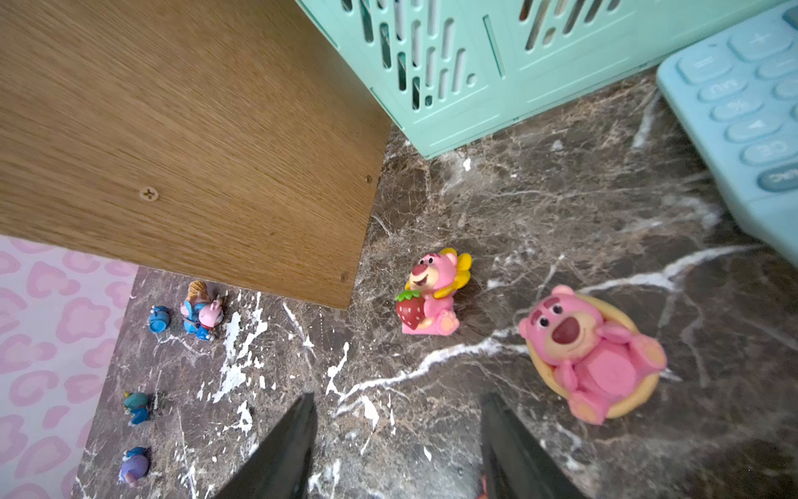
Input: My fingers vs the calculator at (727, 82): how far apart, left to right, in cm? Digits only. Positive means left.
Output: -17.5
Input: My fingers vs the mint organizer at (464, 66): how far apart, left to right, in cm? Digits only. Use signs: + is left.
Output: -4.3
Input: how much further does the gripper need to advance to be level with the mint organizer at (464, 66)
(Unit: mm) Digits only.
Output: 152
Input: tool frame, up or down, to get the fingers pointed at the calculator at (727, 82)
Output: up
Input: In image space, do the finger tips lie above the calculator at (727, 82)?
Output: no
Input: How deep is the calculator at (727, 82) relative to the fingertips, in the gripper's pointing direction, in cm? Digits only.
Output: 10.8
